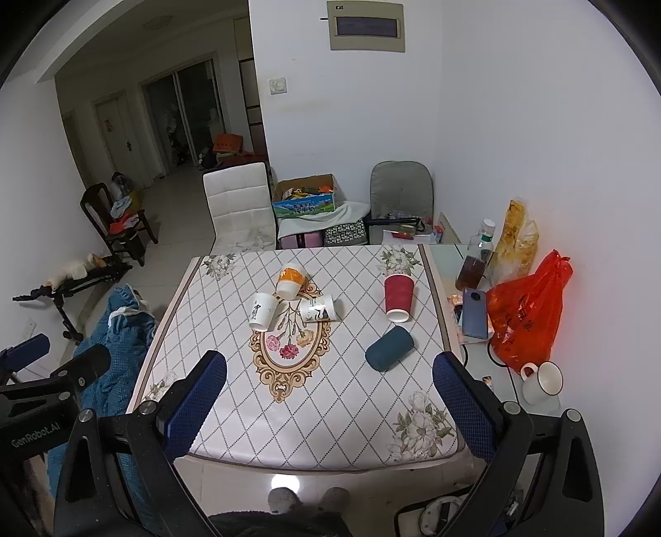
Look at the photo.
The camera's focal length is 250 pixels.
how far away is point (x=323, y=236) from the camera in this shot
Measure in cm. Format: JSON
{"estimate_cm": 142}
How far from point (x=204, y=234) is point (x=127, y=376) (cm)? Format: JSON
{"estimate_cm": 181}
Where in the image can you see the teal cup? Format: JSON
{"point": [389, 348]}
